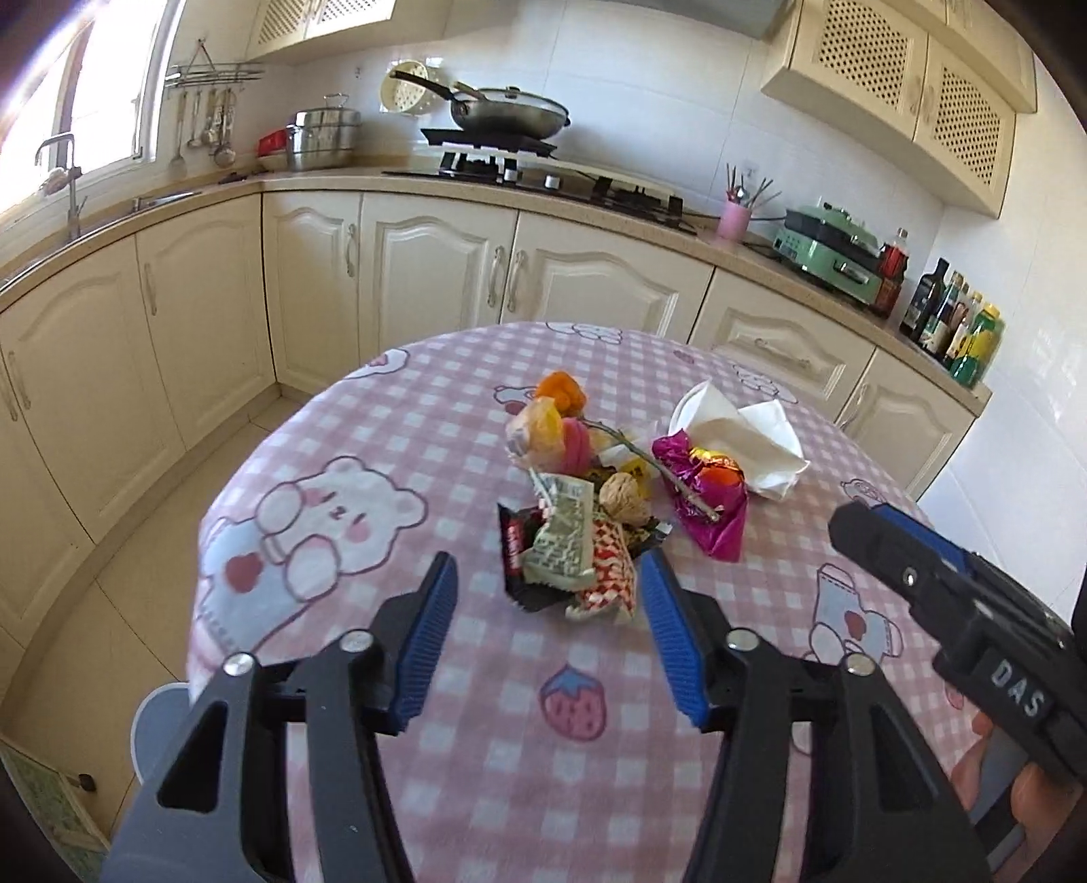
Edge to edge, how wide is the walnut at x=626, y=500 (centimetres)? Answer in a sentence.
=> In reality, the walnut at x=626, y=500 is 3.0 centimetres wide.
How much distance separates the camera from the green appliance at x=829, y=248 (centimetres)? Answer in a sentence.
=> Relative to the camera, the green appliance at x=829, y=248 sits at a depth of 70.2 centimetres.
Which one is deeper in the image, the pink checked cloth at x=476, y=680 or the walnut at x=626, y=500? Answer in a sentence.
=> In this photo, of the walnut at x=626, y=500 and the pink checked cloth at x=476, y=680, the more distant one is the walnut.
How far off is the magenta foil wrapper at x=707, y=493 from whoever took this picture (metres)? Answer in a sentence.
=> The distance between the lens and the magenta foil wrapper at x=707, y=493 is 0.212 metres.
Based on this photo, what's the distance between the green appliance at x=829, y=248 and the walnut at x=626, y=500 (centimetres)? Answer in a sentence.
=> The straight-line distance between the green appliance at x=829, y=248 and the walnut at x=626, y=500 is 91.8 centimetres.
